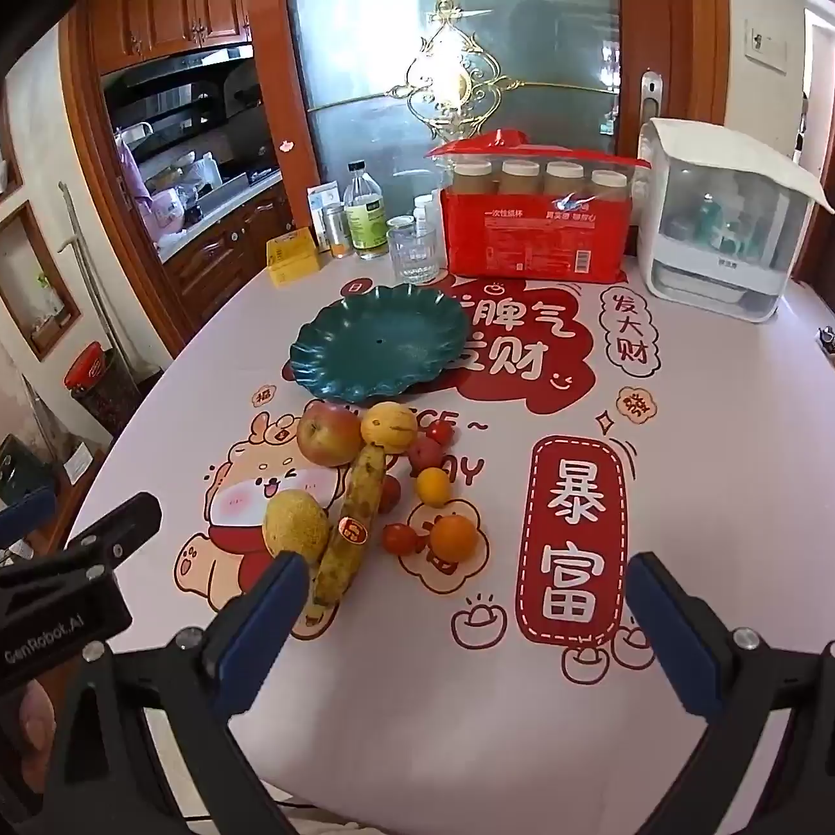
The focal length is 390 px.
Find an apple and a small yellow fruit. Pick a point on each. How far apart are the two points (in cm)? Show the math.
Apple: at (327, 430), depth ≈ 35.4 cm
Small yellow fruit: at (434, 482), depth ≈ 34.6 cm
Difference across the image ≈ 11.2 cm
Depth difference = 35.4 - 34.6 = 0.8 cm
Straight-line distance = sqrt(difference across the image^2 + depth difference^2) = sqrt(11.2^2 + 0.8^2) = 11.2 cm
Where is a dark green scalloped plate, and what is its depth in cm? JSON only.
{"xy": [385, 340], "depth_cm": 50.4}
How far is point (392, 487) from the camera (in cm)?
34.8
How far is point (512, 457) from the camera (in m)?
0.389
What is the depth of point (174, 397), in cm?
49.3
